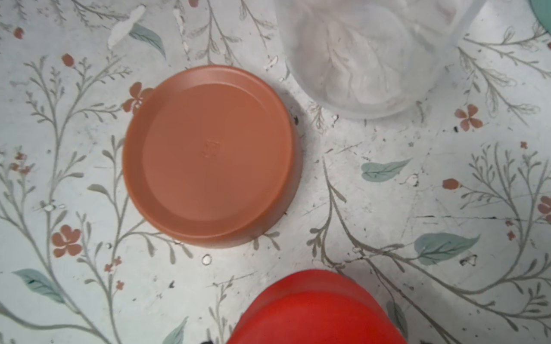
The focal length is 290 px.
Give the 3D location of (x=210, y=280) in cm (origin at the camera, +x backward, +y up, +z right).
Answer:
(-14.5, -5.0, -3.1)

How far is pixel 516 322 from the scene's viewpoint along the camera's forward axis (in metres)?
0.115

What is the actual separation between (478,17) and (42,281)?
267 millimetres

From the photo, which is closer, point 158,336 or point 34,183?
point 158,336

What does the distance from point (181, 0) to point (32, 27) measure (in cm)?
8.9

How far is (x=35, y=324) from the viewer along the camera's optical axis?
0.154 meters

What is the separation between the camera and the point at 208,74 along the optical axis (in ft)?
0.495

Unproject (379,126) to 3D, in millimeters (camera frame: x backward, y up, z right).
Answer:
(-150, 23, 56)

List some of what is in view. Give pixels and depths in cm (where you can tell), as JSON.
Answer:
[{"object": "worn floral tabletop", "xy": [489, 221], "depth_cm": 12.9}, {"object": "glossy round red lid", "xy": [309, 311]}, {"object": "empty clear jar", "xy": [372, 34]}, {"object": "matte brown round lid", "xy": [211, 155], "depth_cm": 14.2}]

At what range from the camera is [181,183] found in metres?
0.140

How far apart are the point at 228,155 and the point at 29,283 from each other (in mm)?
118

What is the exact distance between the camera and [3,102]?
0.624 feet

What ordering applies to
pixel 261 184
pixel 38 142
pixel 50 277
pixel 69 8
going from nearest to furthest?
pixel 261 184 < pixel 50 277 < pixel 38 142 < pixel 69 8

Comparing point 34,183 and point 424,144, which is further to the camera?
point 34,183

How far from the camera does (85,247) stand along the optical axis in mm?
160

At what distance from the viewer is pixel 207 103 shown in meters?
0.149

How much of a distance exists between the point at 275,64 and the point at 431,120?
0.297ft

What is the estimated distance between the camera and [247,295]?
0.139 meters
